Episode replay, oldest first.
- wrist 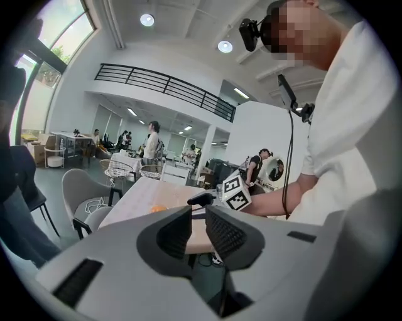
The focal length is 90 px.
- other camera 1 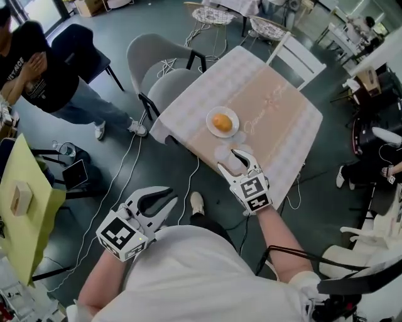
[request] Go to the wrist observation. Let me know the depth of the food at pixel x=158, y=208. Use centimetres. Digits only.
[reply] 43
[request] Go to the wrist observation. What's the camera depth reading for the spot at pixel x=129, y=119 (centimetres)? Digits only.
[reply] 552
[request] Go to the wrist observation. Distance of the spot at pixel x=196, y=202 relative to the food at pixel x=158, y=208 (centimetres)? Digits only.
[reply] 25
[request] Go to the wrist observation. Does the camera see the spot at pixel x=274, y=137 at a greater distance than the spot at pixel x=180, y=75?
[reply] nope
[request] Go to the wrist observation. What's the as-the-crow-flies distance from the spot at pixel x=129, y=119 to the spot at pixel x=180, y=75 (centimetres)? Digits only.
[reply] 496
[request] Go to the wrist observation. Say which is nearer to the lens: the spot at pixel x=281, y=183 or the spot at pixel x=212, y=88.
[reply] spot at pixel x=281, y=183
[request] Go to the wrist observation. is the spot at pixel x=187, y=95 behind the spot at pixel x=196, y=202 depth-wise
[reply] yep
